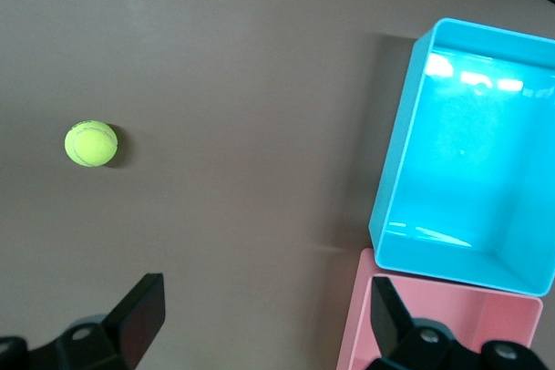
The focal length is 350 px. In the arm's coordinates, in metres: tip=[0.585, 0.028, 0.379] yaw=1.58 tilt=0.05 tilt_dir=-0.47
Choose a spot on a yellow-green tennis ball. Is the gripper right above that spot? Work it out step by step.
Yellow-green tennis ball: at (92, 140)
Where the gripper would land: (289, 154)
Gap right in the image ≈ -0.279 m
Gap up in the image ≈ 0.029 m
Image right, in the arm's axes = (cos(yaw), sin(yaw)) = (cos(1.58), sin(1.58)) = (-0.009, 1.000)
Image up, in the arm's axes = (-sin(yaw), cos(yaw)) = (-1.000, -0.009)
Move = gap right * image right + gap up * image up = -0.279 * (-0.009, 1.000) + 0.029 * (-1.000, -0.009) = (-0.026, -0.279) m
New position = tip + move = (0.585, 0.028) + (-0.026, -0.279) = (0.559, -0.251) m
Length of the move = sqrt((-0.026)^2 + (-0.279)^2) = 0.280 m
Lined up (within 0.02 m)? 0.280 >= 0.02, so no
